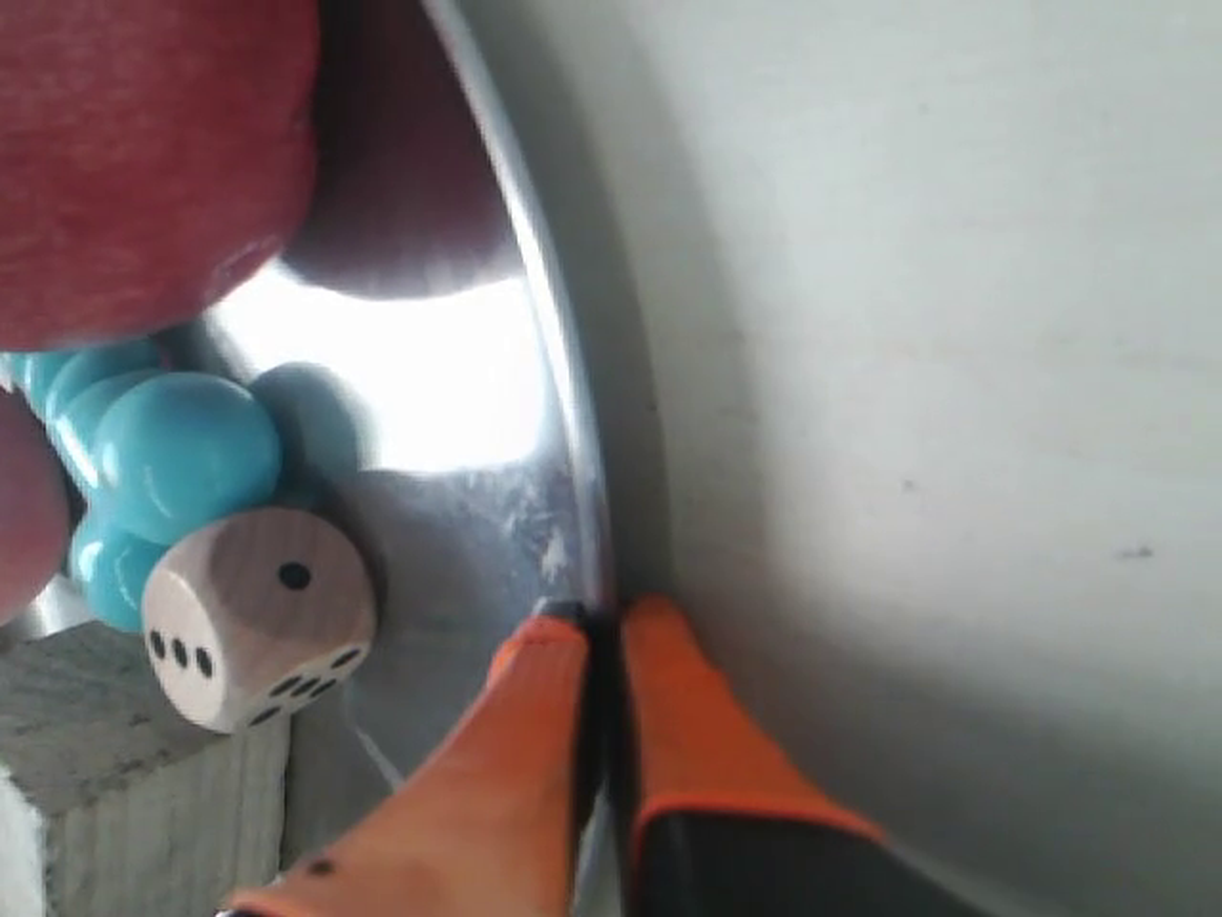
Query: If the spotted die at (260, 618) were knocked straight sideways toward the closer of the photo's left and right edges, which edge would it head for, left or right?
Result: left
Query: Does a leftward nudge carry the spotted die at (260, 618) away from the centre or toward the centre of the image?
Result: away from the centre
